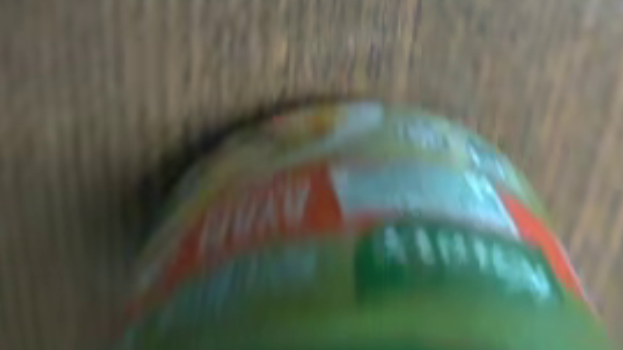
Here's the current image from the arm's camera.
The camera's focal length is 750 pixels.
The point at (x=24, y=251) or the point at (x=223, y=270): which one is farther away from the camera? point at (x=24, y=251)
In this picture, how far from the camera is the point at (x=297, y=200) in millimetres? 85
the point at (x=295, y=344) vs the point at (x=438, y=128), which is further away point at (x=438, y=128)
